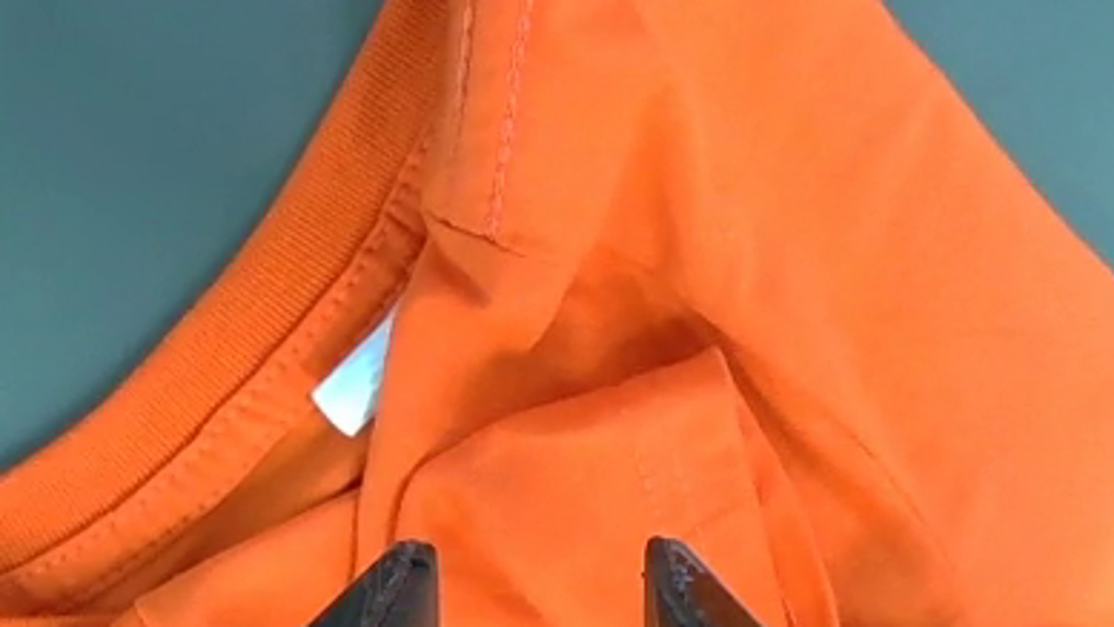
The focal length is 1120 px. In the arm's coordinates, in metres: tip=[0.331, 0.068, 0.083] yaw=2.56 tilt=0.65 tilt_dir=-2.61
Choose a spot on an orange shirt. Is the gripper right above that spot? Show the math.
Orange shirt: at (889, 310)
Going straight down, the gripper lands at: (456, 464)
Error right in the image ≈ 0.085 m
Error up in the image ≈ 0.020 m
Image right, in the arm's axes = (cos(yaw), sin(yaw)) = (cos(2.56), sin(2.56)) = (-0.836, 0.549)
Image up, in the arm's axes = (-sin(yaw), cos(yaw)) = (-0.549, -0.836)
Move = error right × image right + error up × image up = 0.085 × (-0.836, 0.549) + 0.020 × (-0.549, -0.836) = (-0.082, 0.030) m
Target = tip + move = (0.331, 0.068) + (-0.082, 0.030) = (0.249, 0.098) m
Distance to move = √((-0.082)² + 0.030²) = 0.087 m
Lined up (within 0.02 m)? 0.087 ≥ 0.02, so no
